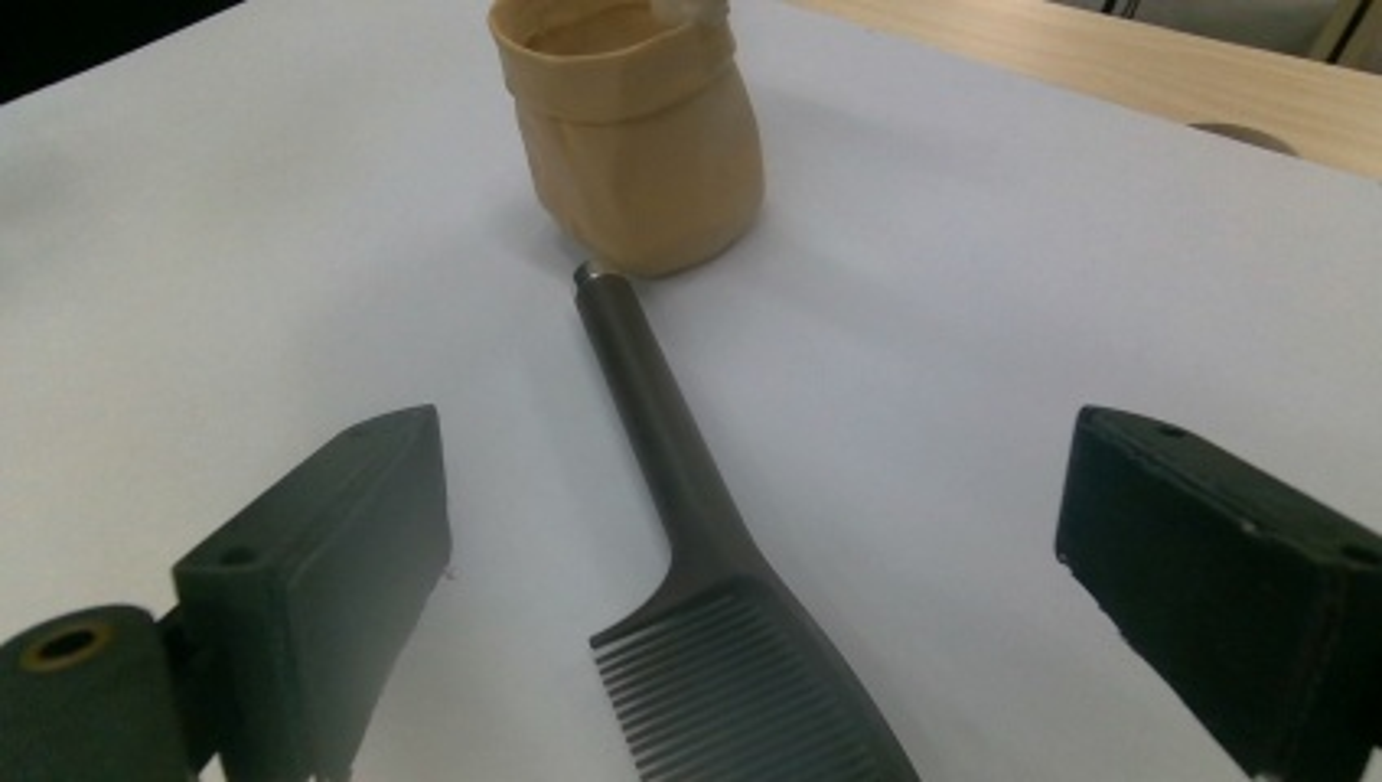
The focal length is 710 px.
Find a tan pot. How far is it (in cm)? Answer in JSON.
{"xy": [627, 86], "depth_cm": 19.2}
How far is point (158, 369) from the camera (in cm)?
25.5
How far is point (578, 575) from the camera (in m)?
0.180
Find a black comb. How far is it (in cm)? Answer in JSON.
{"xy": [735, 692], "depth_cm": 15.4}
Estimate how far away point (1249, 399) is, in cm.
18.1
